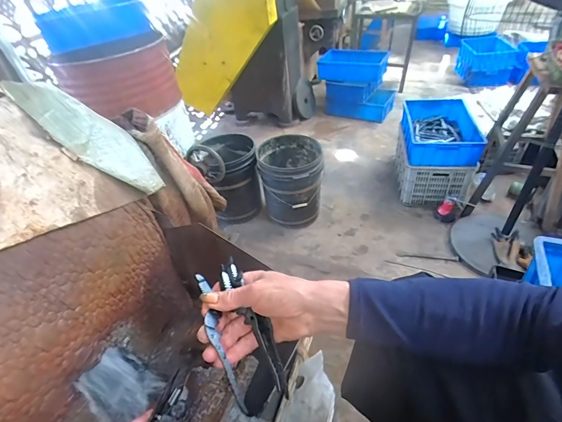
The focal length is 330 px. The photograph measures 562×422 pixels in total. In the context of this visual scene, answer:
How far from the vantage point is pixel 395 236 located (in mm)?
1855

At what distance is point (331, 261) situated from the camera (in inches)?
66.80

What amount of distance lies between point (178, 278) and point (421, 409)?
463 millimetres

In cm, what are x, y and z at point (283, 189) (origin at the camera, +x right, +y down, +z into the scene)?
(1.6, -11.4, 175.1)

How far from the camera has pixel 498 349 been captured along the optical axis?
1.073 feet

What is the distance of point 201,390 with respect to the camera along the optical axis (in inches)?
17.16

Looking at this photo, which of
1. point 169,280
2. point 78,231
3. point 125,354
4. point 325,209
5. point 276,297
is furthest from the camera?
point 325,209

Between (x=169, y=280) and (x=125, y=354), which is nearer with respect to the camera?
(x=125, y=354)

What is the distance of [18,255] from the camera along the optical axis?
399mm

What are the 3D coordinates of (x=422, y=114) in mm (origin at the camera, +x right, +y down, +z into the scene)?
(892, -608, 2075)

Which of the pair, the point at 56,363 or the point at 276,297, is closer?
the point at 276,297

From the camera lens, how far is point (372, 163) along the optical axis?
96.03 inches

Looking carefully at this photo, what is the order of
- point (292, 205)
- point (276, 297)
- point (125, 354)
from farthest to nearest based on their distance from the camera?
point (292, 205) → point (125, 354) → point (276, 297)

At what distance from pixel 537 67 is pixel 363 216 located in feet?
3.51

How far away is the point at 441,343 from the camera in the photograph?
0.34 meters

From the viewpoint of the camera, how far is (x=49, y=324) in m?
0.41

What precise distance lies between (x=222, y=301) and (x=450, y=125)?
2.10 metres

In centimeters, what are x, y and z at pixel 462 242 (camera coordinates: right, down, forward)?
(94.3, 16.1, 171.9)

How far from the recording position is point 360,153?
8.424 feet

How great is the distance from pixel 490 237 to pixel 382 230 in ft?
1.76

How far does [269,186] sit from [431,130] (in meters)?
1.11

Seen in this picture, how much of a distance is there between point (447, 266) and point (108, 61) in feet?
6.19

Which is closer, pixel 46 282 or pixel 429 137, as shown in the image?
pixel 46 282
